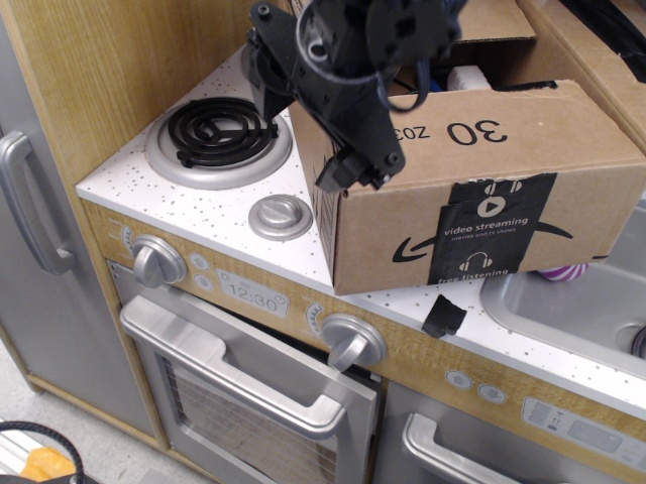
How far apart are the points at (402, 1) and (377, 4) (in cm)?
0.8
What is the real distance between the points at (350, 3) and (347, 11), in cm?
0.6
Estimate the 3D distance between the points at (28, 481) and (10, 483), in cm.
0.7
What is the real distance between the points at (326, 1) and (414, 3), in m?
0.026
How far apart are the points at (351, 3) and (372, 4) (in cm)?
0.8
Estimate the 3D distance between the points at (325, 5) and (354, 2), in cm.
0.9
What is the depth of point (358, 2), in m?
0.177
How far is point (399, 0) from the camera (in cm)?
17.8
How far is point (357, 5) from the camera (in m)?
0.180
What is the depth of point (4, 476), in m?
0.260
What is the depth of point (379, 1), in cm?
18.0
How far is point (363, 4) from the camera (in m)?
0.180
